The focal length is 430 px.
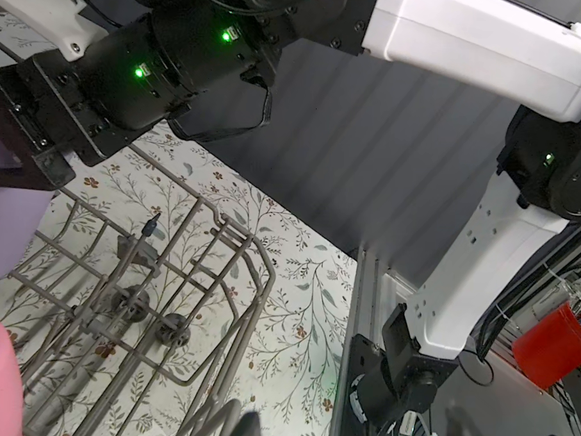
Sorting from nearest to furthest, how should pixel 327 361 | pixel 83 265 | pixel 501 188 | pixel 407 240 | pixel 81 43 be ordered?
1. pixel 81 43
2. pixel 501 188
3. pixel 83 265
4. pixel 327 361
5. pixel 407 240

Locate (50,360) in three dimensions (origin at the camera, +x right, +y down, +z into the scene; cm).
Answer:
(-19.7, 11.0, 40.7)

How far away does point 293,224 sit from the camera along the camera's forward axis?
0.739 meters

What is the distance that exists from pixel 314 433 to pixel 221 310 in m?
0.168

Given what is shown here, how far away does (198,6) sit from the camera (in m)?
0.258

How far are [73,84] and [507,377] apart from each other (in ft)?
2.754

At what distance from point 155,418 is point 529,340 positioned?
0.761 meters

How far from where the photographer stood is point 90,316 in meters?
0.406

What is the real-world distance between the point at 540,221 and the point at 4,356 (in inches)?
15.27

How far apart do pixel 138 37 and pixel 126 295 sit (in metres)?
0.247

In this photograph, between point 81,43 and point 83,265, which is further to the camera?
point 83,265

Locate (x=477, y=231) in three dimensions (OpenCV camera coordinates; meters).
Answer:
(0.185, 0.012, 0.402)

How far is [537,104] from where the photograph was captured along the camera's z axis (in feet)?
0.979

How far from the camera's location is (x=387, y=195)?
752mm

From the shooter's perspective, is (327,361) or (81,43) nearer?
(81,43)

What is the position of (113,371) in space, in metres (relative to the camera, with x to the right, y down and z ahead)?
(-0.156, 0.128, 0.429)

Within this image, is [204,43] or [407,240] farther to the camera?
[407,240]

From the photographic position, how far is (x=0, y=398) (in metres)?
0.243

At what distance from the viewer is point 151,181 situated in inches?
24.37

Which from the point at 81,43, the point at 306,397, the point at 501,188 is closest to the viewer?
the point at 81,43

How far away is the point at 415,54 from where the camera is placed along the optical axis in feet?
0.893

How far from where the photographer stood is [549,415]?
79.4cm

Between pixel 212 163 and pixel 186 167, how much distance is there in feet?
0.190
